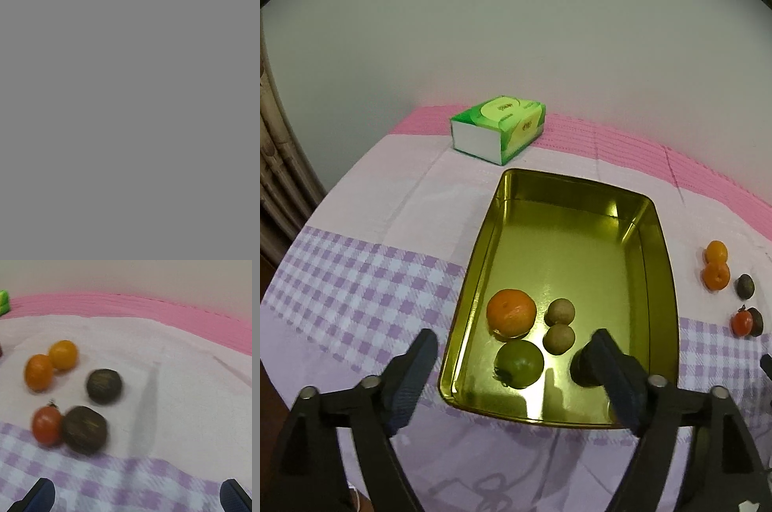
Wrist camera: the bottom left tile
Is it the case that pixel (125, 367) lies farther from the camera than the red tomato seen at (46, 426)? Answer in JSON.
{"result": true}
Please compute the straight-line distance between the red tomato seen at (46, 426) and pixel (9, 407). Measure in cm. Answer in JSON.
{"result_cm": 7.8}
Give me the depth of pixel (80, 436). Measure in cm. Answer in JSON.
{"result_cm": 13.5}
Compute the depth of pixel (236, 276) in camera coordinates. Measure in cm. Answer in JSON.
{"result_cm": 33.3}
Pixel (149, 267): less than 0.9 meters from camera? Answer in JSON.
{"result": true}
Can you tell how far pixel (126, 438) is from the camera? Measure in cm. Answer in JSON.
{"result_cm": 16.3}
